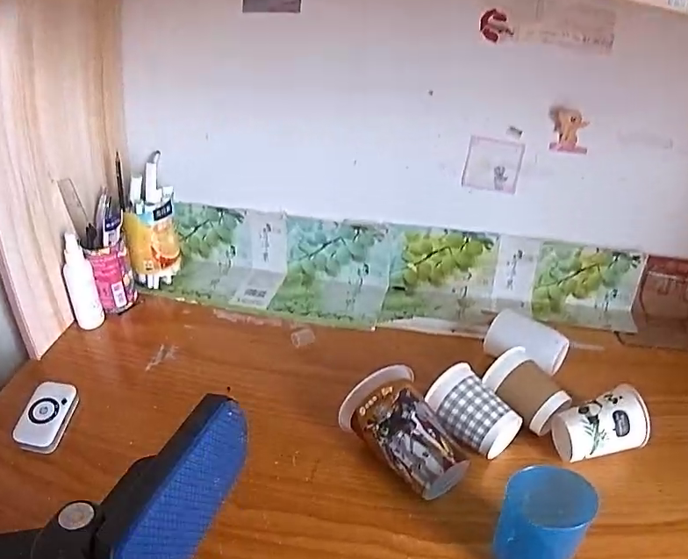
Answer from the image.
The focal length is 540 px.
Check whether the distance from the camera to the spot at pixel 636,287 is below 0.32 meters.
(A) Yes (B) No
B
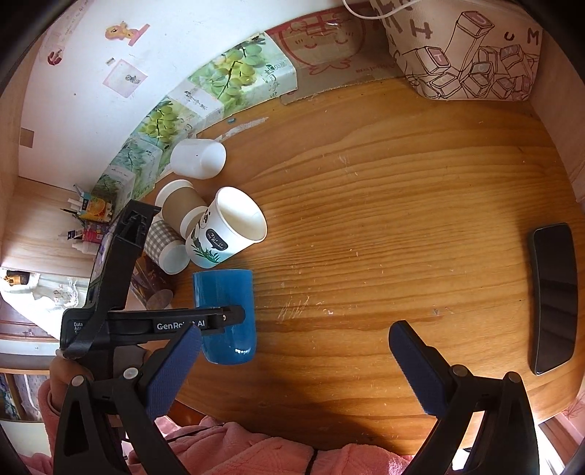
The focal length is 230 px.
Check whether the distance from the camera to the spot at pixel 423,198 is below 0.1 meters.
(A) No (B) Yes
A
